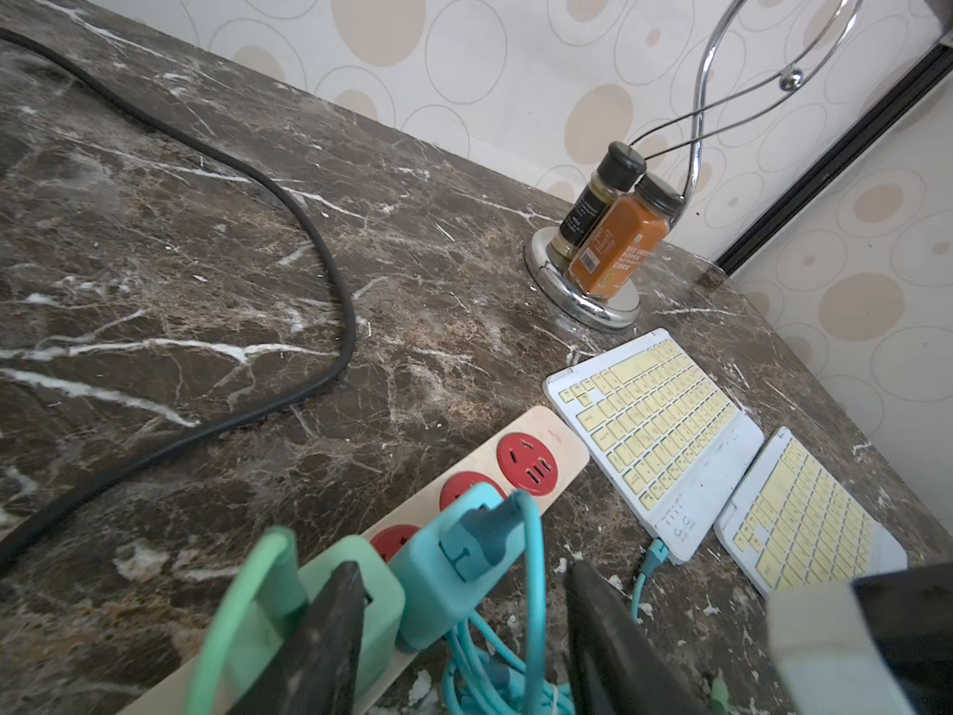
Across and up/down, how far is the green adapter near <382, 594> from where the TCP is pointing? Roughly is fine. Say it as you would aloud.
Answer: Left two centimetres, down one centimetre
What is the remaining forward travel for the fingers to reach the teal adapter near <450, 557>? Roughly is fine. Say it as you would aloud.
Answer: Two centimetres
